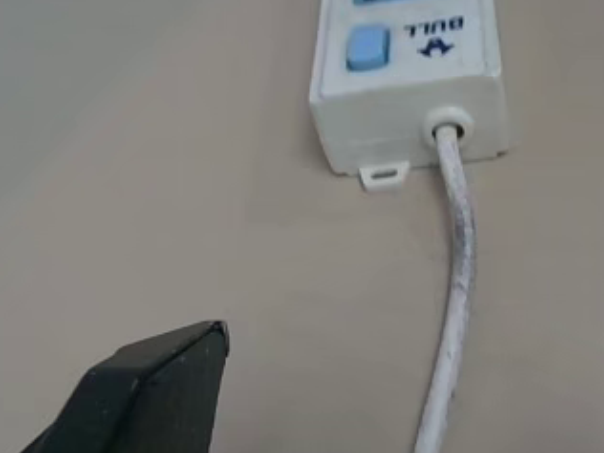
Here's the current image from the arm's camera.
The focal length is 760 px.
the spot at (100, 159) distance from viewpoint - 29.2 cm
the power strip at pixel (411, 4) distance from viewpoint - 23.3 cm
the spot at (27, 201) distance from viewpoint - 28.9 cm
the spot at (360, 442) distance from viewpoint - 18.0 cm
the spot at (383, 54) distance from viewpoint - 21.7 cm
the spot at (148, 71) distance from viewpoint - 32.0 cm
